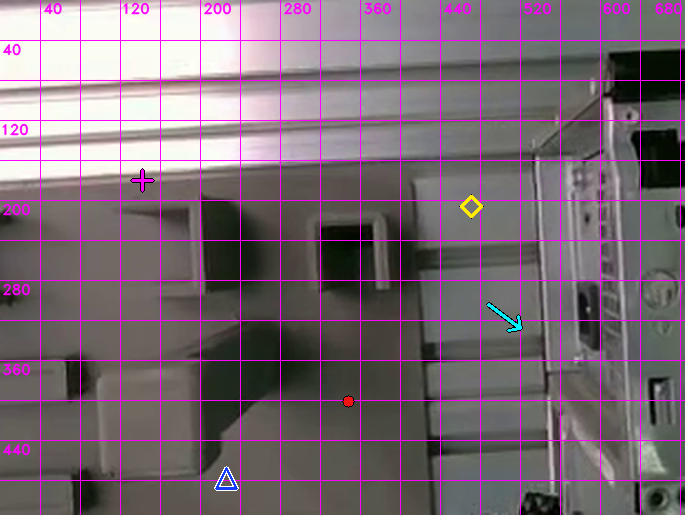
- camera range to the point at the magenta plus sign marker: 385 millimeters.
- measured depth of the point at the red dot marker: 373 millimeters.
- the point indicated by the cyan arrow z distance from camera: 370 millimeters.
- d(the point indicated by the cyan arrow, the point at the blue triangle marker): 138 millimeters.
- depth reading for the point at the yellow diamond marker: 371 millimeters.
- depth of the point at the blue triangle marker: 378 millimeters.
